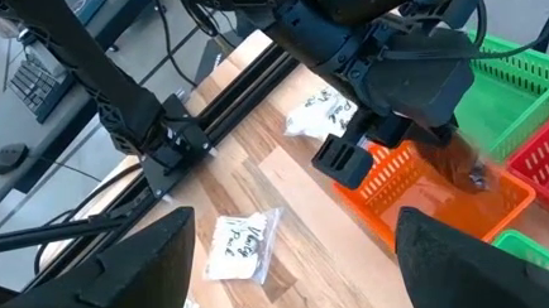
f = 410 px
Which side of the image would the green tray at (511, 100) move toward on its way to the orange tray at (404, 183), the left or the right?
left
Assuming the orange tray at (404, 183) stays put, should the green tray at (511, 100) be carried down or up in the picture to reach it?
down
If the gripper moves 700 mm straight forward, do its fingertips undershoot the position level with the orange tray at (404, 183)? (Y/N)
N
